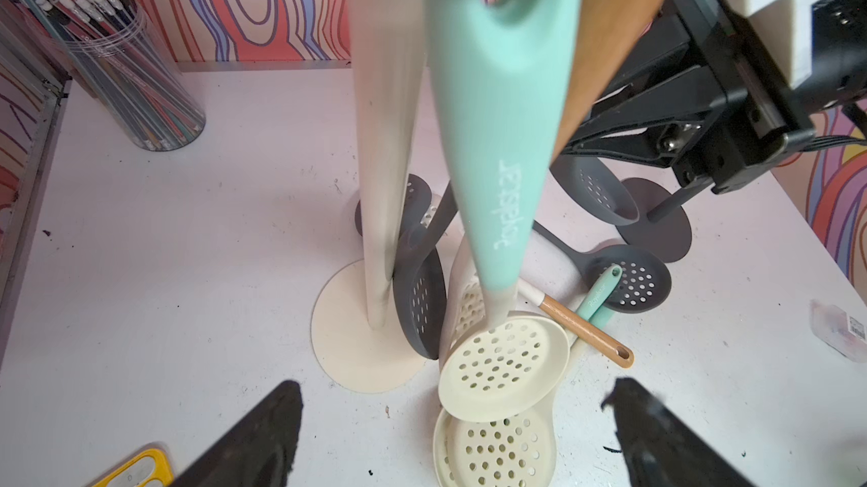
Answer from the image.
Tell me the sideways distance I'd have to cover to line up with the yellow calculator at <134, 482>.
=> From here, 26.9 centimeters left.
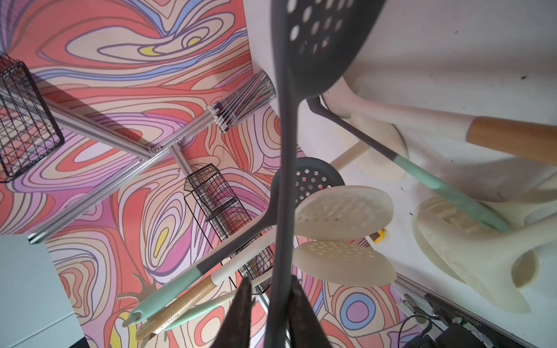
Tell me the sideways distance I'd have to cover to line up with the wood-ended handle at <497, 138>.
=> From here, 13.5 centimeters right.
